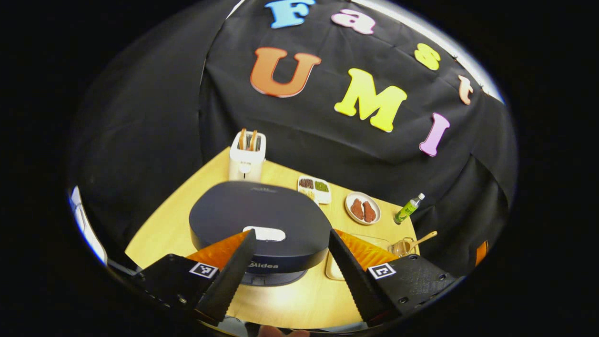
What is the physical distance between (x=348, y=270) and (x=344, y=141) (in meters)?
0.71

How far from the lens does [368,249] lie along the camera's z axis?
0.325ft

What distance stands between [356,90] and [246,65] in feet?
1.76

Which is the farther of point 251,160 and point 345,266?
point 251,160

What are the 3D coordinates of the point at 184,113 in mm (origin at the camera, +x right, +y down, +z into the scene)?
(-585, -323, 562)

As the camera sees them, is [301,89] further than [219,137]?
No

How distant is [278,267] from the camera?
0.448 feet

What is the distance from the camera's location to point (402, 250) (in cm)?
35.3

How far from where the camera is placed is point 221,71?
0.53 m

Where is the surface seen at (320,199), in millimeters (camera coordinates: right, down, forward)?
(85, 141, 586)

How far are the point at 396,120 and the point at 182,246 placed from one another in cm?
103.7

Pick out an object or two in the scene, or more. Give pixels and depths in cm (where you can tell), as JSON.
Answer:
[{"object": "rice cooker", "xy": [260, 226]}, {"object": "bench", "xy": [170, 221]}, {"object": "chopstick holder", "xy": [400, 246], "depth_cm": 37.8}, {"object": "wooden spoon", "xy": [430, 236]}]

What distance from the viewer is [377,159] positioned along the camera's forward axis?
2.455ft

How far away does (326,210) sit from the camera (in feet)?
1.81

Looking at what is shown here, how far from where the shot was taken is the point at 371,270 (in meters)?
0.07

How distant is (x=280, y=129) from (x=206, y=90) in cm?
48.7

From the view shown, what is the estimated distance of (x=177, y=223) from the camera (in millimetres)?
317

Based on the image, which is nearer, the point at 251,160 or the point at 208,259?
the point at 208,259
